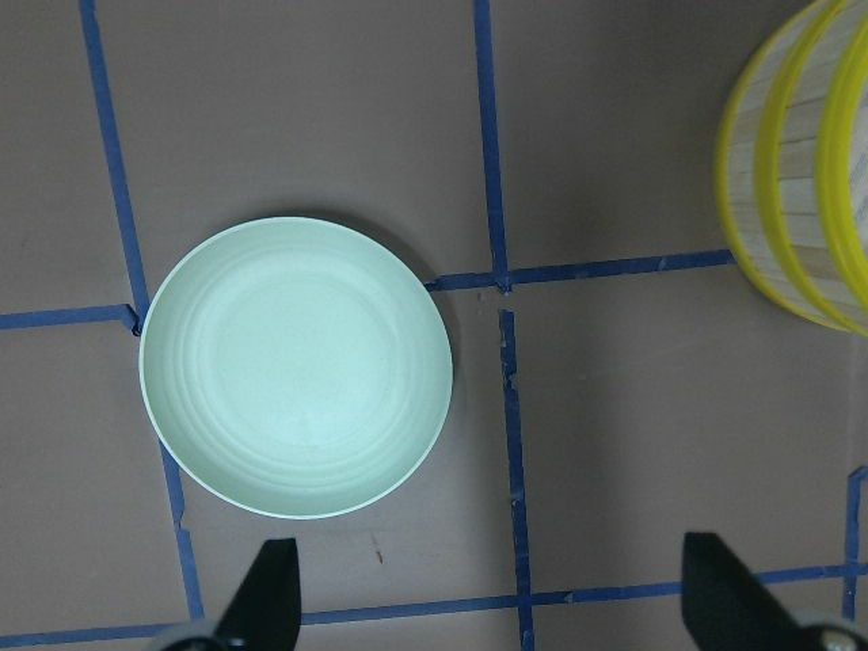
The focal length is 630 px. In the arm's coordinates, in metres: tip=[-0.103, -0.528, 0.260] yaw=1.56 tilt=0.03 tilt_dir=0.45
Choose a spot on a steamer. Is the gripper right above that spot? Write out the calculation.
Steamer: at (800, 178)
Going straight down, the gripper lands at: (454, 363)
Offset right in the picture ≈ 0.172 m
Offset up in the picture ≈ 0.106 m
Picture right, in the arm's axes = (cos(yaw), sin(yaw)) = (cos(1.56), sin(1.56)) = (0.011, 1.000)
Picture up, in the arm's axes = (-sin(yaw), cos(yaw)) = (-1.000, 0.011)
Move = offset right × picture right + offset up × picture up = 0.172 × (0.011, 1.000) + 0.106 × (-1.000, 0.011) = (-0.104, 0.173) m
Goal = tip + move = (-0.103, -0.528) + (-0.104, 0.173) = (-0.207, -0.355) m
Length of the move = √((-0.104)² + 0.173²) = 0.202 m
Lined up (within 0.02 m)? 0.202 ≥ 0.02, so no
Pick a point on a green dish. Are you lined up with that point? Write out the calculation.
Green dish: at (296, 368)
Going straight down, the gripper lands at: (454, 363)
Offset right in the picture ≈ -0.107 m
Offset up in the picture ≈ -0.005 m
Picture right, in the arm's axes = (cos(yaw), sin(yaw)) = (cos(1.56), sin(1.56)) = (0.011, 1.000)
Picture up, in the arm's axes = (-sin(yaw), cos(yaw)) = (-1.000, 0.011)
Move = offset right × picture right + offset up × picture up = -0.107 × (0.011, 1.000) + (-0.005) × (-1.000, 0.011) = (0.004, -0.107) m
Goal = tip + move = (-0.103, -0.528) + (0.004, -0.107) = (-0.099, -0.635) m
Length of the move = √(0.004² + (-0.107)²) = 0.107 m
Lined up (within 0.02 m)? 0.107 ≥ 0.02, so no
